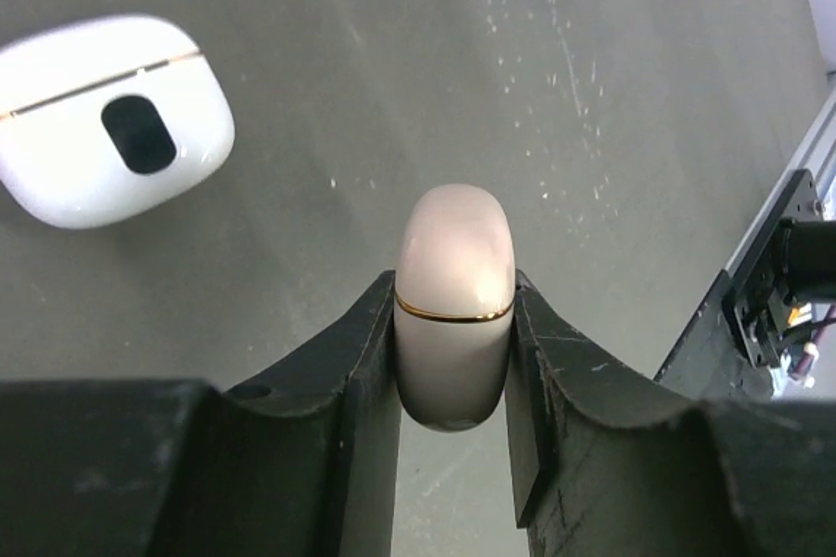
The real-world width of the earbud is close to 0.8 in.
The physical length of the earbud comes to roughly 1.8 in.
